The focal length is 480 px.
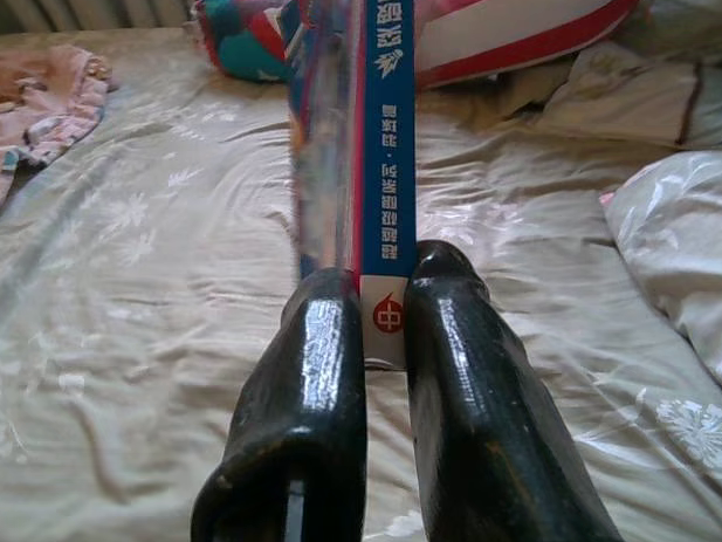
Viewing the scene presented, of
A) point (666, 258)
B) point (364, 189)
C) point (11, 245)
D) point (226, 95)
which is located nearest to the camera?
point (364, 189)

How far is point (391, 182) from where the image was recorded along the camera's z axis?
0.294 feet

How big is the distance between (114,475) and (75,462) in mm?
41

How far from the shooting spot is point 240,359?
469mm

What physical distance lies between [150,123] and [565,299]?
0.82 metres

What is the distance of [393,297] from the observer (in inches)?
3.40

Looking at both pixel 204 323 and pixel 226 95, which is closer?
pixel 204 323

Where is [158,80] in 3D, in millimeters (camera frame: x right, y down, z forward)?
(-473, -443, 1072)

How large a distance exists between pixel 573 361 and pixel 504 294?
0.347ft

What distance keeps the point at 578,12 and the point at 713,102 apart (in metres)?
0.27

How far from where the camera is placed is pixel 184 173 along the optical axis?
775 millimetres

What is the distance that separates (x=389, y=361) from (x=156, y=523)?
36.8 cm

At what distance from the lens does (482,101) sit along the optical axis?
0.87 metres

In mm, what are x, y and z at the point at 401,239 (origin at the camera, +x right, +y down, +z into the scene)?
(7, -6, 88)

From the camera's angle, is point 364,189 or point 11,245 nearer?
point 364,189

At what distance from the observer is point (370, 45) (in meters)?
0.10

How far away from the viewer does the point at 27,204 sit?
723 mm

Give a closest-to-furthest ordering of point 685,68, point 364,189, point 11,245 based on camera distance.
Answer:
point 364,189 → point 11,245 → point 685,68

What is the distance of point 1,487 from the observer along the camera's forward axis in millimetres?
387

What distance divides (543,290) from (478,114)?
44.3 centimetres

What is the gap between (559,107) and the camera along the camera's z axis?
0.79 m

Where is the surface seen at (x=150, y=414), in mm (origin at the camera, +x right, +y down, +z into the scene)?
(-197, 134, 431)

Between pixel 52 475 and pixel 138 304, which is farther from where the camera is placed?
pixel 138 304
